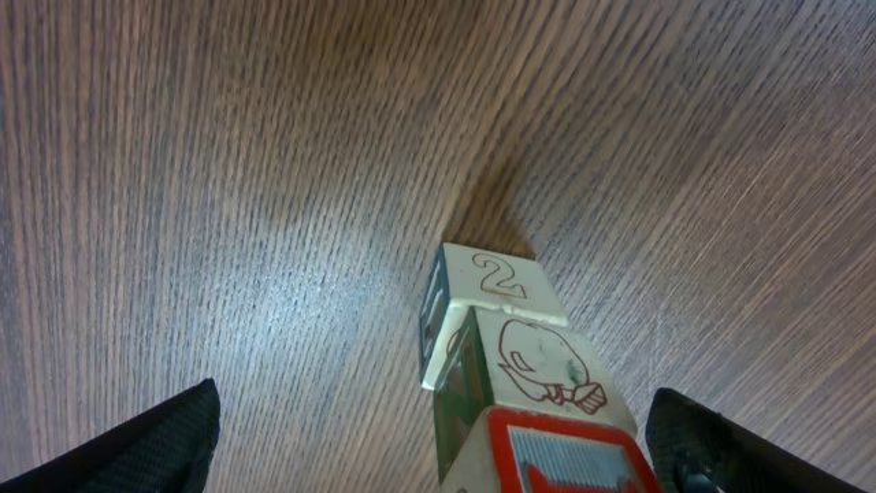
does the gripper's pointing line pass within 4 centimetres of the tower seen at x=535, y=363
Yes
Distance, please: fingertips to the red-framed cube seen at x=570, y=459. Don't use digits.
Three centimetres
